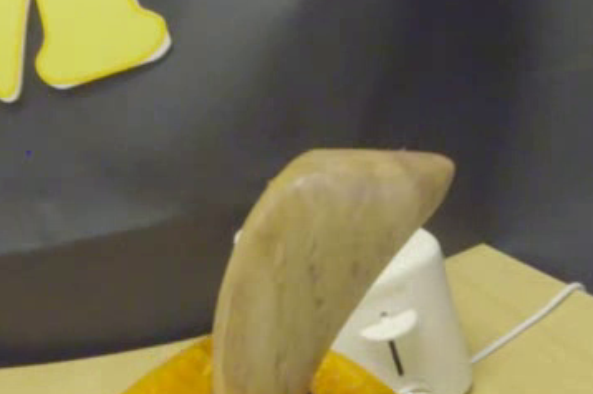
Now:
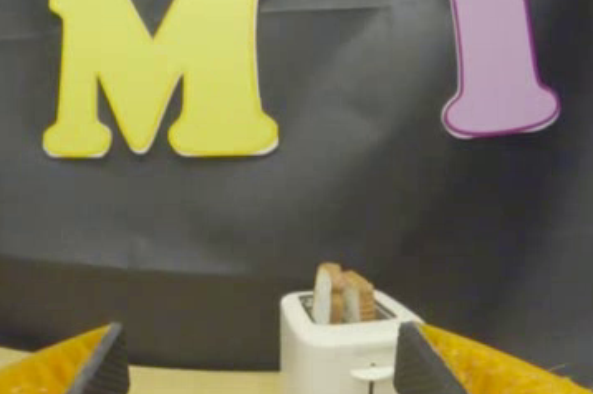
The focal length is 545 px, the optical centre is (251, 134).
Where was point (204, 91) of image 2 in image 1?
[64, 3]
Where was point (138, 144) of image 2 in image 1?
[6, 90]
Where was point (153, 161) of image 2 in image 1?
[30, 106]
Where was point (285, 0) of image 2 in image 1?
out of view
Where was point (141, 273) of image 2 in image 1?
[66, 244]
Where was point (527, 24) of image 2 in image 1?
out of view
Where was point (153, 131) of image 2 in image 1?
[18, 69]
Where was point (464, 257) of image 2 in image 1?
[445, 128]
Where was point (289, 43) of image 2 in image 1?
out of view
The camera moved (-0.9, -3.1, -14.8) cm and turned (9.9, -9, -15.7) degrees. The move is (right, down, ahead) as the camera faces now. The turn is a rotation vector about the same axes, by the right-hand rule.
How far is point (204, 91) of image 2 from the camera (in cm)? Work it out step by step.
In image 1: (64, 3)
Lens distortion: too large to triangulate
Depth: about 71.8 cm
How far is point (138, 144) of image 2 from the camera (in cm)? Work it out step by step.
In image 1: (6, 90)
Lens distortion: too large to triangulate
Depth: about 73.3 cm
